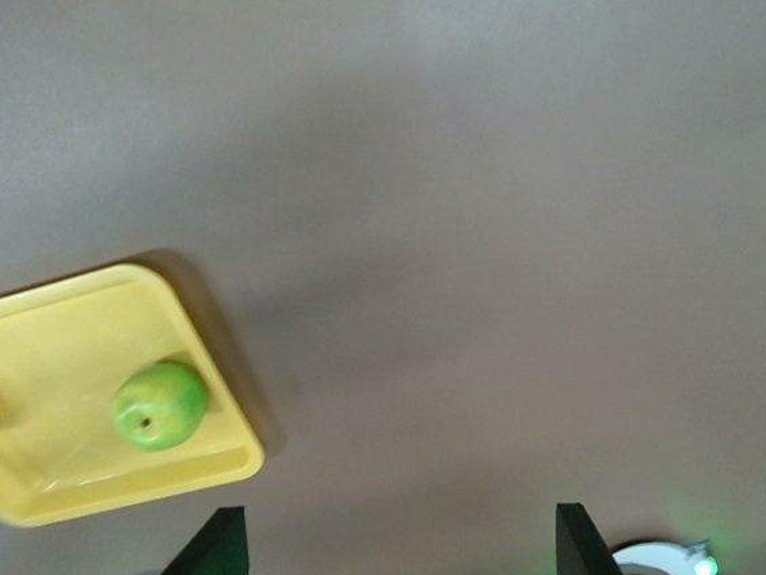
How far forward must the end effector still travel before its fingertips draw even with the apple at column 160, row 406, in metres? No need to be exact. 0.32 metres.
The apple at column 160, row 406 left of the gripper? Yes.
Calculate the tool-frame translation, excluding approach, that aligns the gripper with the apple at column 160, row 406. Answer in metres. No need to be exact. 0.25 metres to the left / 0.06 metres down.
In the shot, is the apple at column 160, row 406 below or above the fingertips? Above.
